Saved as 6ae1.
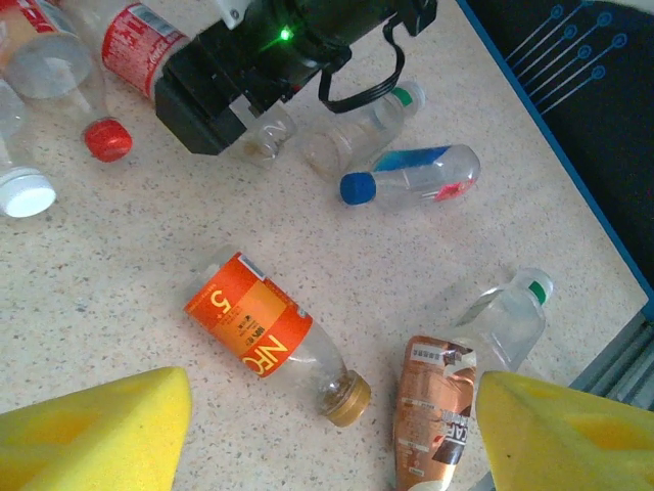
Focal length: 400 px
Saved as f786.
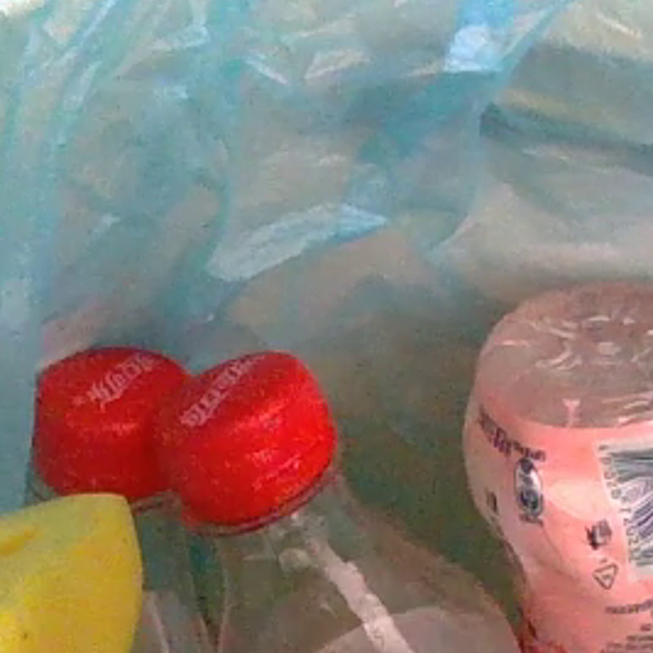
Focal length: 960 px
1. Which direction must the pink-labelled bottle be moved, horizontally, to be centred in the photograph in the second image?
left
